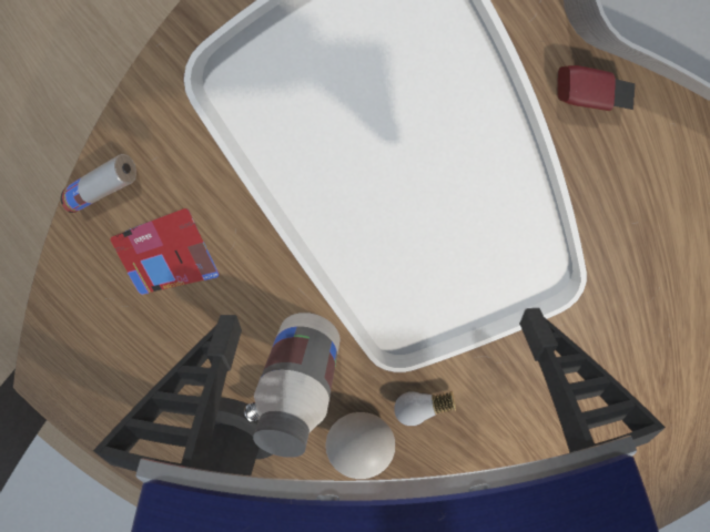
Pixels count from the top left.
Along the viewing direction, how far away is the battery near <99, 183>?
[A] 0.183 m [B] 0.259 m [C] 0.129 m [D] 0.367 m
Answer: [A] 0.183 m
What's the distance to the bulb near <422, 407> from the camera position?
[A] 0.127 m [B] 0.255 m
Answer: [B] 0.255 m
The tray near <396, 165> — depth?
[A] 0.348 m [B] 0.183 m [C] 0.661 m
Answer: [B] 0.183 m
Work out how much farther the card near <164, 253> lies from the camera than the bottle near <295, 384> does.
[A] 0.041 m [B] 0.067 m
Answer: [A] 0.041 m
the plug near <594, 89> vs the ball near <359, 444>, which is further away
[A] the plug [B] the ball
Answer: [B] the ball
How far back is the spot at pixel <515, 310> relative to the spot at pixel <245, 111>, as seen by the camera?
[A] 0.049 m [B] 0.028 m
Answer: [A] 0.049 m
